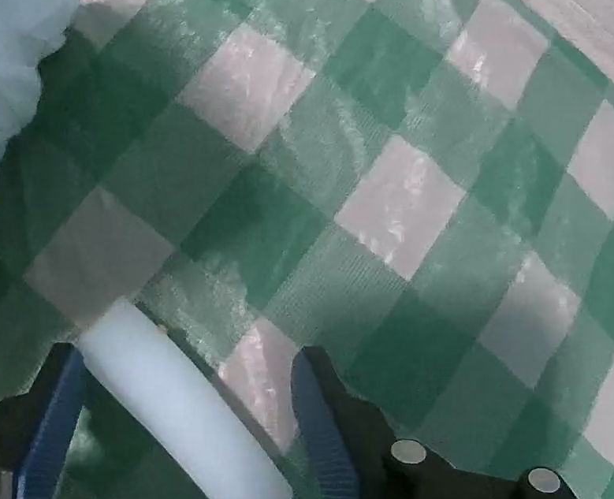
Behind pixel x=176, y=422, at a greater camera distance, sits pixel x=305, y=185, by 3cm.
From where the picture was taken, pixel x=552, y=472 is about 8cm away.
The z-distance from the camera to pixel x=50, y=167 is 13cm.
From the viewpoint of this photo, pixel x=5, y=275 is 12cm away.
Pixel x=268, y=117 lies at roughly 14cm from the camera.
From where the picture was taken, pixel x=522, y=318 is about 15cm away.
